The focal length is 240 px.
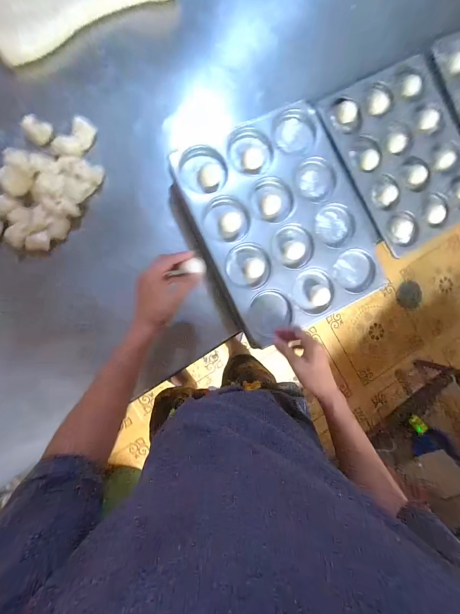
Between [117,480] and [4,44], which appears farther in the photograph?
[4,44]

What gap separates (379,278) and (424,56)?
2.267ft

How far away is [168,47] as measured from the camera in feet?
1.992

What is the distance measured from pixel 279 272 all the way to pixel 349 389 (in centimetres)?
133.5

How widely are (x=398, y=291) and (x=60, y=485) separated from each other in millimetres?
1874

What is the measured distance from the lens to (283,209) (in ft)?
1.842

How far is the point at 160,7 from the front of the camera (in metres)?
0.595

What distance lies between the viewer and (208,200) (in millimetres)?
536

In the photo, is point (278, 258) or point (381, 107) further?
point (381, 107)

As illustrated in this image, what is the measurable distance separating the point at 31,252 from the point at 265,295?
21.13 inches

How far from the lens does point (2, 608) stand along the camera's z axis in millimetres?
249

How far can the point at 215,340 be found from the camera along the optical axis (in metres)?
0.640

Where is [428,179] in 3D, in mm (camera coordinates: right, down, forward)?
(577, -371, 709)

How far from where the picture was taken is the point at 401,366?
4.923 ft

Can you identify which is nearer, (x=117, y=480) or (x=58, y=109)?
(x=117, y=480)

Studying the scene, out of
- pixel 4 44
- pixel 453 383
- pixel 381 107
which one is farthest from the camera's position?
pixel 453 383

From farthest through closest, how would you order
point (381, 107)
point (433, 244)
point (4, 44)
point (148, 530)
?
point (433, 244)
point (381, 107)
point (4, 44)
point (148, 530)

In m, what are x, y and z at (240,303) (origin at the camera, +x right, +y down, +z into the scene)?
(0.024, -0.008, 0.532)

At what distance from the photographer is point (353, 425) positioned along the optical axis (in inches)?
15.94

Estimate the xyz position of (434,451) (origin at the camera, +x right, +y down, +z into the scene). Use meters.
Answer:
(1.036, 0.731, 1.235)

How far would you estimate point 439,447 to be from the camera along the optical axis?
1.211 meters

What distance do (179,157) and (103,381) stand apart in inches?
18.32

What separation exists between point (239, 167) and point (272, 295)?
0.299 m
